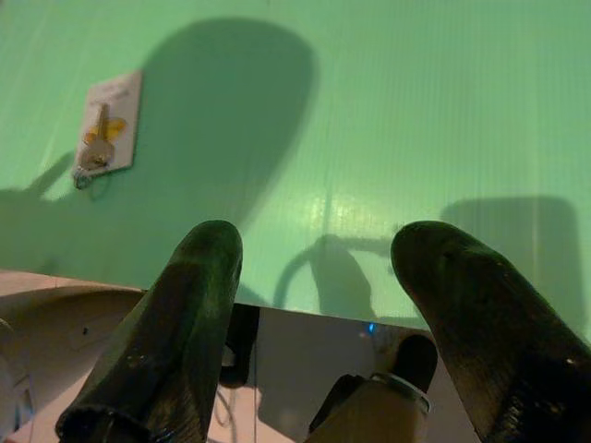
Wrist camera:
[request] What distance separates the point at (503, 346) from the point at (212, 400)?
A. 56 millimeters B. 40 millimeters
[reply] A
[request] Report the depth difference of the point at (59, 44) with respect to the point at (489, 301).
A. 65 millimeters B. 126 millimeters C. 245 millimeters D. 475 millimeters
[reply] C
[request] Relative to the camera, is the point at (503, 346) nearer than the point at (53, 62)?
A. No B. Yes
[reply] B
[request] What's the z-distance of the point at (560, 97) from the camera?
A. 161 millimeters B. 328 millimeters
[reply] A
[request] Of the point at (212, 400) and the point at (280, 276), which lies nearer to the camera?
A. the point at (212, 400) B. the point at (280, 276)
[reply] A
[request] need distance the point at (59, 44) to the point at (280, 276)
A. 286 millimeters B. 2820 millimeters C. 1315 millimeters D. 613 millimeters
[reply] A
